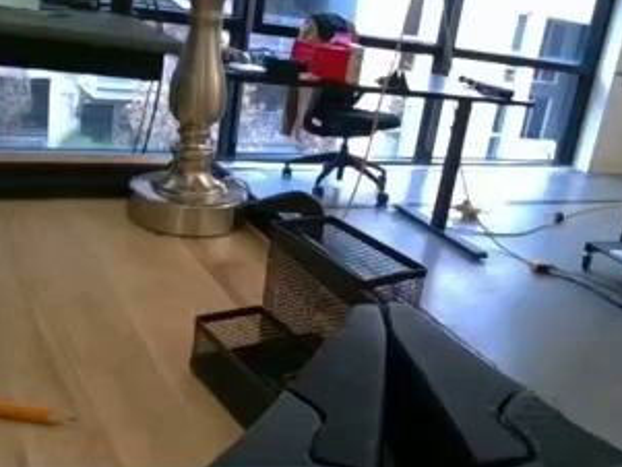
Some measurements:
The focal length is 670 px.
Find the depth of the point at column 567, row 265.
Answer:
3.33 metres.
How far is the point at column 420, row 94 from me, looking through this camera?
Answer:
2.83 metres.
What's the distance from my viewpoint to the point at column 393, row 11?
Answer:
4.47 metres.
What's the spatial distance between the point at column 451, row 172 and the point at column 393, row 11?
Answer:
1.54 metres.
which is nearer, the point at column 550, row 133 or the point at column 176, row 356
Answer:
The point at column 176, row 356.
how far away is the point at column 451, row 172 from the camera in this shot
Answer:
3.49 metres.
What's the z-distance of the point at column 565, row 240 from the camera?
Answer:
3.74 metres.
